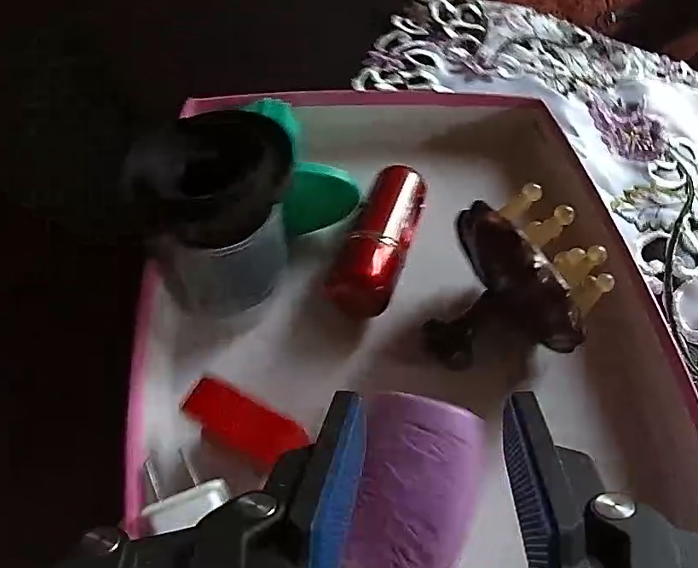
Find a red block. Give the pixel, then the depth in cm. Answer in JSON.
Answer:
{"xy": [241, 422], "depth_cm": 14.8}

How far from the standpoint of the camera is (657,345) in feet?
0.580

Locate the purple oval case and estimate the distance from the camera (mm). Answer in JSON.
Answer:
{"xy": [414, 510], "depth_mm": 122}

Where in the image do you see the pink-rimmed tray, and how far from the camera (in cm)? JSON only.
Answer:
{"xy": [631, 268], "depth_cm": 19.3}

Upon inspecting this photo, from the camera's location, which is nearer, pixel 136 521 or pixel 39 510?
pixel 136 521

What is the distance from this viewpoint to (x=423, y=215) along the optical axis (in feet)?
0.792

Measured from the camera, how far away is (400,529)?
12.1 centimetres

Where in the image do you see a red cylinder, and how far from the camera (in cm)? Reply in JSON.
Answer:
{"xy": [377, 240], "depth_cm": 20.2}

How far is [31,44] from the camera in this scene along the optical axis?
0.338 m

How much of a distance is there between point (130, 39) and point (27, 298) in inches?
8.90

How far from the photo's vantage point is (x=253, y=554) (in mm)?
69

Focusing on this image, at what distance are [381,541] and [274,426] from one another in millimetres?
46

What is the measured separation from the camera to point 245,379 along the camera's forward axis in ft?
0.621

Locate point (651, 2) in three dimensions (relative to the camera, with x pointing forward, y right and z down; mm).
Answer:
(517, 373, -363)

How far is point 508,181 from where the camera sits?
0.258 meters

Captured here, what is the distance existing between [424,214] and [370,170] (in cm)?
3.8

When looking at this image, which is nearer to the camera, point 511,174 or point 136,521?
point 136,521

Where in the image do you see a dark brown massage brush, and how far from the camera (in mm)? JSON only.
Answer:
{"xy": [521, 268], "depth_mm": 158}

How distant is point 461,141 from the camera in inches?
10.51

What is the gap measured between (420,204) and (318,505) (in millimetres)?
168

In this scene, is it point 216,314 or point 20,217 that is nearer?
point 216,314

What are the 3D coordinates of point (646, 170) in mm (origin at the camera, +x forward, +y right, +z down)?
(287, 186, -72)
